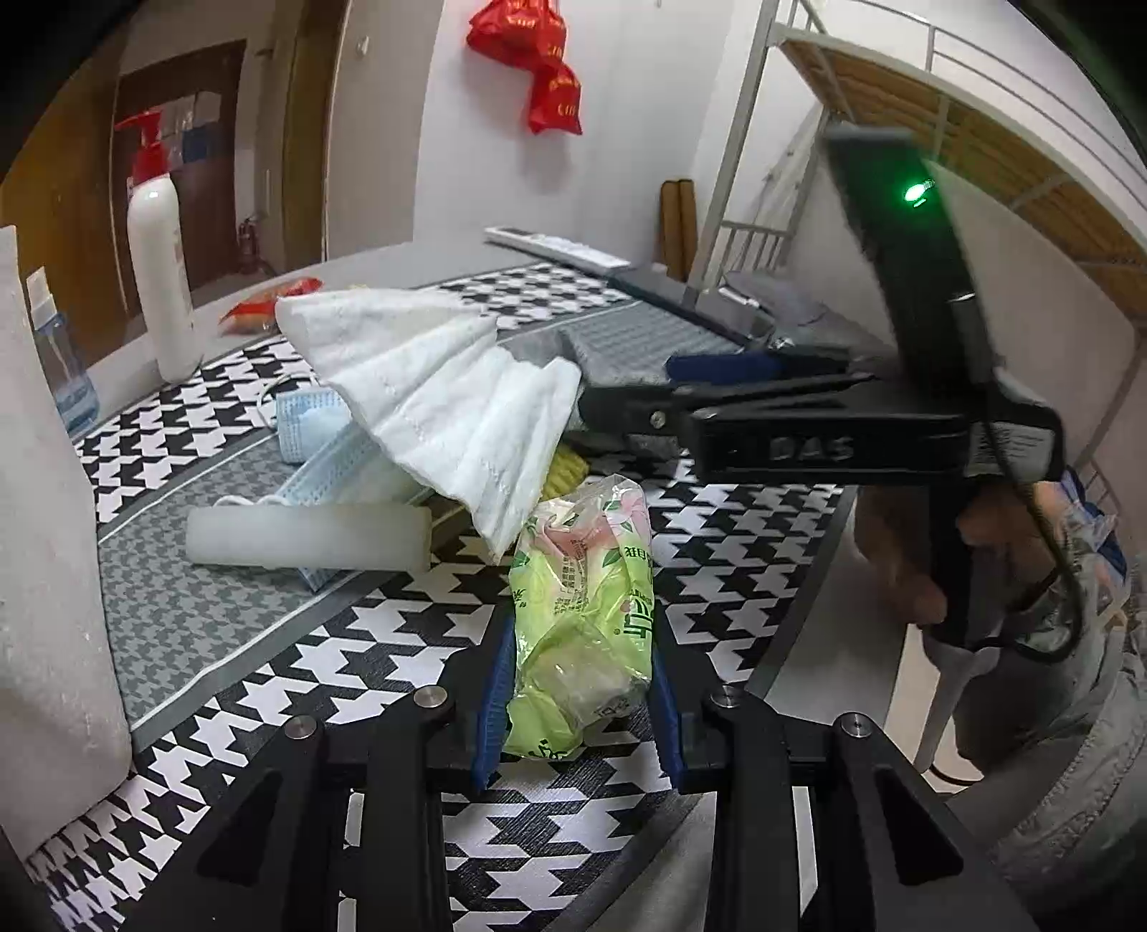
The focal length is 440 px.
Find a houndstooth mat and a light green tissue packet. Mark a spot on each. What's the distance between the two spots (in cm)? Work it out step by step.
Houndstooth mat: pixel (402, 624), depth ≈ 13.5 cm
Light green tissue packet: pixel (581, 616), depth ≈ 10.2 cm
Difference across the image ≈ 6.1 cm
Depth difference = 13.5 − 10.2 = 3.3 cm
Total distance = √(difference across the image² + depth difference²) = √(6.1² + 3.3²) = 6.9 cm
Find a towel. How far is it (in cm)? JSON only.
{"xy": [445, 401], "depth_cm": 12.5}
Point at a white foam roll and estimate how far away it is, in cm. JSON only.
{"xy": [309, 535], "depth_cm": 12.9}
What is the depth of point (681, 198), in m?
1.86
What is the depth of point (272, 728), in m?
0.10
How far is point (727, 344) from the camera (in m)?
0.35
